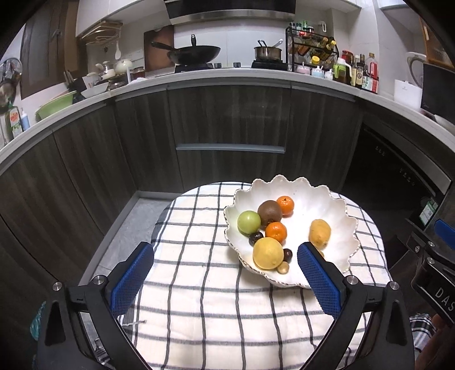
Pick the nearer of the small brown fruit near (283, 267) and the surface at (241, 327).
That would be the surface at (241, 327).
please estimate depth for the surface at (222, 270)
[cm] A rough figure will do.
Somewhere near 31 centimeters.
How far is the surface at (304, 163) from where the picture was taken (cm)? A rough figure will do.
The camera is 88 centimeters from the surface at (304, 163).
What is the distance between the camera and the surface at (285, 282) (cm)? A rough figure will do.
That's 27 centimeters.
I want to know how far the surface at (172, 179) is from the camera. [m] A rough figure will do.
Maybe 1.07 meters.
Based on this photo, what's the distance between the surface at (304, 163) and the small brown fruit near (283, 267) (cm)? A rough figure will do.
Roughly 75 centimeters in a straight line.
